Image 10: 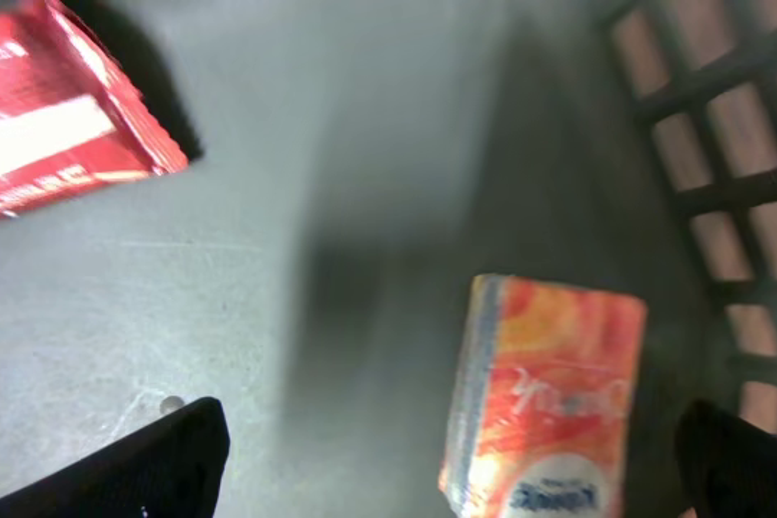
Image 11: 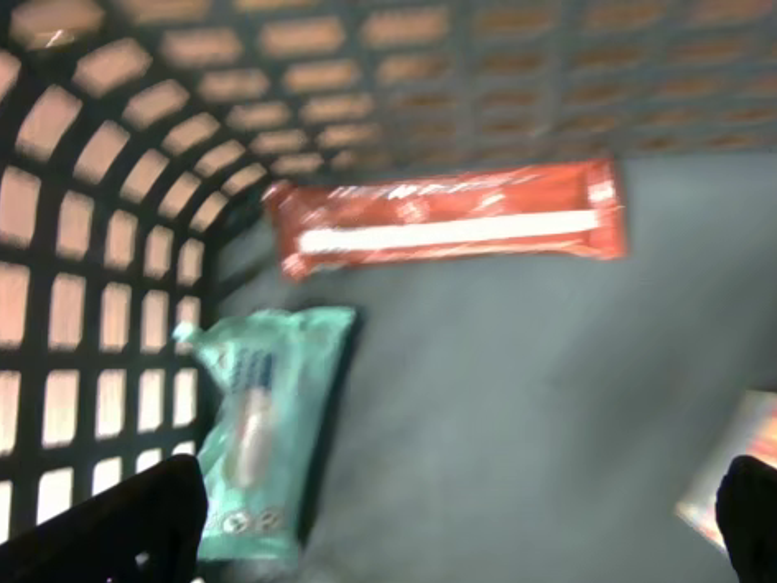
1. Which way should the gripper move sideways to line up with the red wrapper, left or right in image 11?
right
